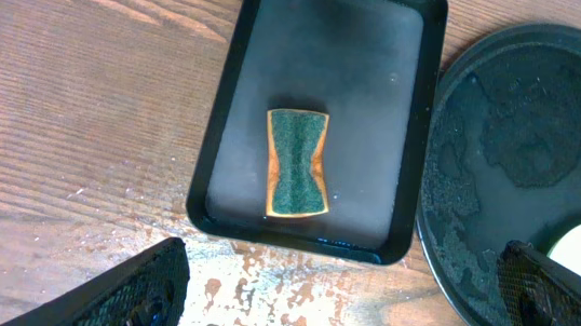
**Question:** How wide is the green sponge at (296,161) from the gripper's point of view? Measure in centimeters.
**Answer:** 4.9 cm

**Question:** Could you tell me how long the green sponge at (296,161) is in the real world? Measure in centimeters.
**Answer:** 9.4 cm

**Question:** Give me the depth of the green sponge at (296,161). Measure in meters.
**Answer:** 0.302 m

